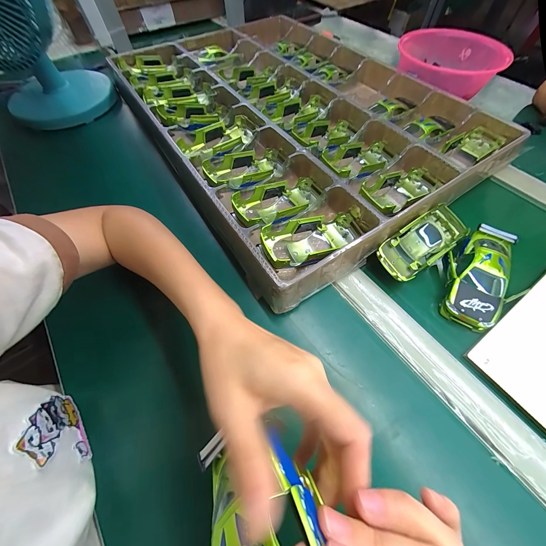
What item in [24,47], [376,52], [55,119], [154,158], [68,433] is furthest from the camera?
[376,52]

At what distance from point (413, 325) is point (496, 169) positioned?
0.314m

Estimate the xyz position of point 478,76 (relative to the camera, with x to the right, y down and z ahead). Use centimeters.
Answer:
(36.7, -35.2, 41.9)

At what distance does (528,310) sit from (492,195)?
43.8 cm

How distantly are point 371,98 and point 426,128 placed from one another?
136 mm

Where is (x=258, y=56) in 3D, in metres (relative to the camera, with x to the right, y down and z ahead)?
(-0.030, -0.467, 0.507)

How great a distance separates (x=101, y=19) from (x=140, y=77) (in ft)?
0.465

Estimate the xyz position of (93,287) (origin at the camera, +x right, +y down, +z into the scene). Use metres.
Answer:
(-0.207, 0.017, 0.271)

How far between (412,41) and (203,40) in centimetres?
45.8

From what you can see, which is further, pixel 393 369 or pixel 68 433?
pixel 393 369

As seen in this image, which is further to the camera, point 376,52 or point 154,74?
point 376,52

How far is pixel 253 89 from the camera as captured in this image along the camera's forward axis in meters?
0.451

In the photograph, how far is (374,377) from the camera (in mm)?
243

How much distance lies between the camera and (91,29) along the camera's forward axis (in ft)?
1.698

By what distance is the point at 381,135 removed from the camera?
1.224ft

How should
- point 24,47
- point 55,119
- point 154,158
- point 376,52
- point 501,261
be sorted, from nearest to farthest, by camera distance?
point 501,261
point 24,47
point 55,119
point 154,158
point 376,52

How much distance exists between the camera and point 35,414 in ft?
0.554

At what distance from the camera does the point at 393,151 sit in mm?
385

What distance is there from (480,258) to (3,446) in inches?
17.40

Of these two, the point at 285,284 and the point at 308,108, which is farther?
the point at 308,108

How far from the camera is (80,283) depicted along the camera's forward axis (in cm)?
26.6

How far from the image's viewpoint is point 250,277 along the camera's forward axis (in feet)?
0.917

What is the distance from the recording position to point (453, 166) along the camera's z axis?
1.040 feet
